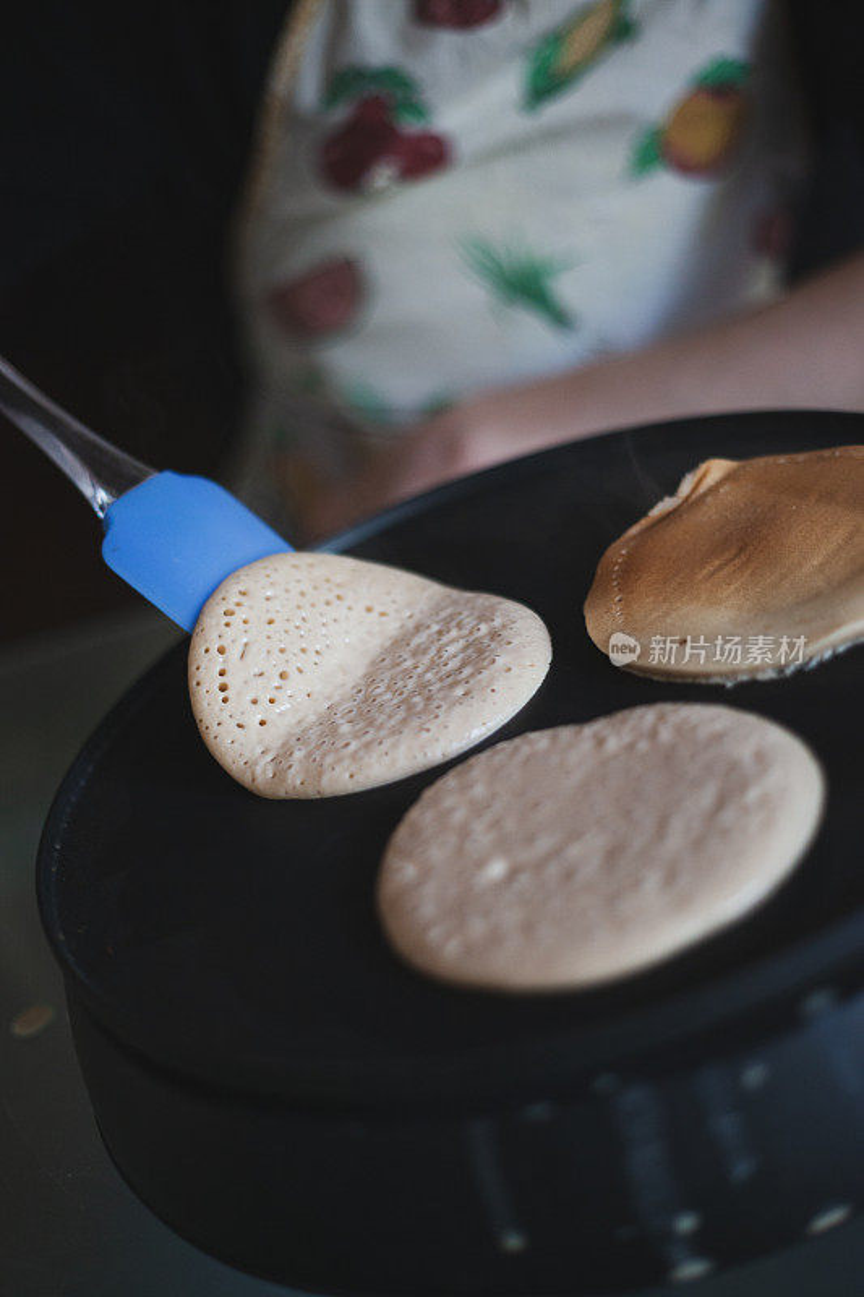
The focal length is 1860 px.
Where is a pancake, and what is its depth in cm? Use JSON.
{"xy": [595, 845], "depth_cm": 42.3}
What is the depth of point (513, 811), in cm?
43.5
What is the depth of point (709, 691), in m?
0.45
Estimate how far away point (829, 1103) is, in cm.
39.4
